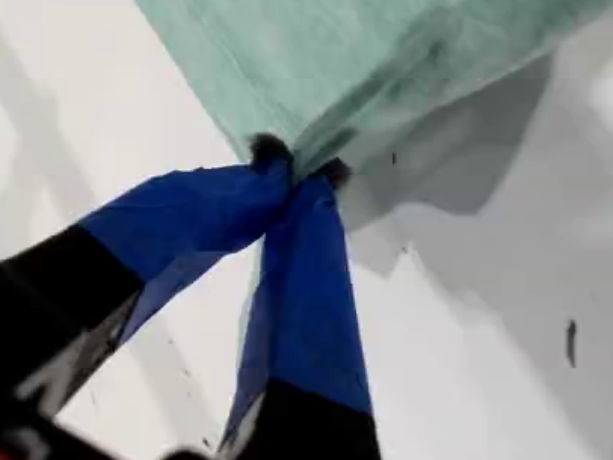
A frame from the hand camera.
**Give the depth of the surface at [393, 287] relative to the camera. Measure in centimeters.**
20.9 centimeters

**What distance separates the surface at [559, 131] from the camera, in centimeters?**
17.0 centimeters

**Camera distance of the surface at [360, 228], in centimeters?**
21.1 centimeters

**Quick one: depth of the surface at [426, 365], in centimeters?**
20.9 centimeters

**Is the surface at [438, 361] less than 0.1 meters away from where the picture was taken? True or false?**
false

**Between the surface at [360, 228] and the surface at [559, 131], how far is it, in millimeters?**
63 millimeters

